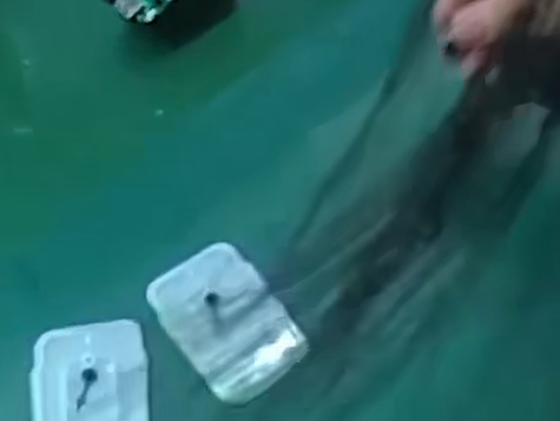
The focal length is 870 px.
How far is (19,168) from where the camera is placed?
0.89 meters

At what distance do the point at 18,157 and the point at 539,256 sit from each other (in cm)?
61.8

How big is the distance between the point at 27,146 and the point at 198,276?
547 mm

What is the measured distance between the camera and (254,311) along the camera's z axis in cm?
37.8

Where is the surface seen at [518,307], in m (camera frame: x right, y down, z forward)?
(0.107, 0.043, 0.382)

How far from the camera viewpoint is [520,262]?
394 millimetres

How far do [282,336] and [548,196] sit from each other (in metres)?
0.15

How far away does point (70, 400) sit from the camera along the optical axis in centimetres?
36.3

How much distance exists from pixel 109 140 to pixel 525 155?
558mm

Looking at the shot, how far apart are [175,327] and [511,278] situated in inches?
5.99

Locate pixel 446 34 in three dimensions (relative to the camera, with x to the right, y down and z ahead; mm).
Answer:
(68, -71, 354)

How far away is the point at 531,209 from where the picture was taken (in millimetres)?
409

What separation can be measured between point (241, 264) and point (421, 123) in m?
0.13

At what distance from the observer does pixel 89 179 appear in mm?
926

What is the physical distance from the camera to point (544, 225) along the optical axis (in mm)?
402

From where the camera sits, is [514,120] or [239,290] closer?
[239,290]

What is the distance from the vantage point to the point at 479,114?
1.452ft

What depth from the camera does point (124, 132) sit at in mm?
902

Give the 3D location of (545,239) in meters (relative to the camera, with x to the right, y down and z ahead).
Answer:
(0.123, 0.014, 0.397)

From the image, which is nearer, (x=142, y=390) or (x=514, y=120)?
(x=142, y=390)
